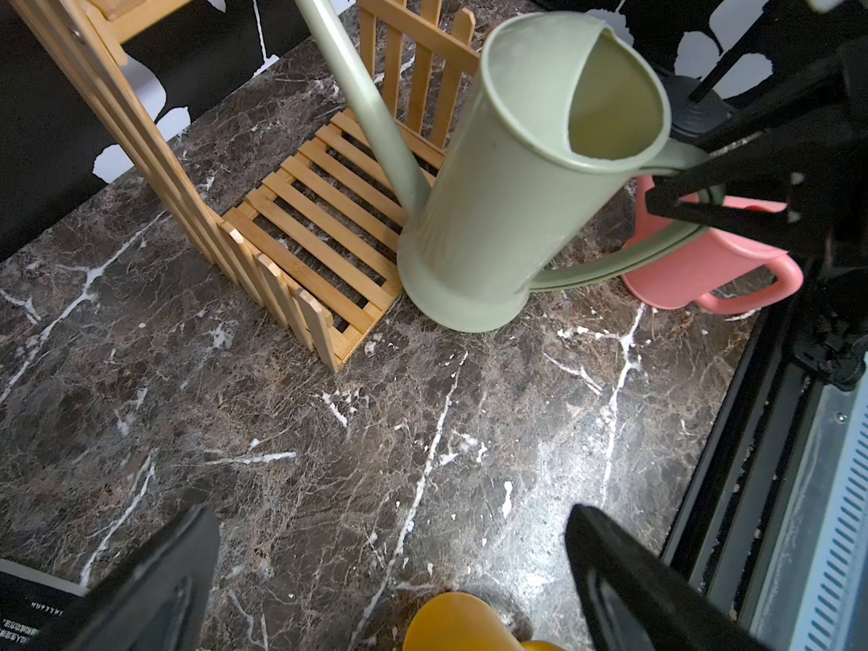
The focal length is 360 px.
Q1. can you tell me if the pink can seen at (682, 279) is down or up from the black book seen at (10, 600) in the picture?
A1. Up.

Q2. From the camera's perspective, does the hand sit right or left of the black book seen at (10, 600)?
A2. Right.

Q3. Are the robot's fingers to the right of the pink can seen at (682, 279)? Return a boolean.
A3. False

Q4. After a forward step of 14 centimetres, would the gripper's fingertips sit short of the black book seen at (10, 600)? Return a boolean.
A4. False

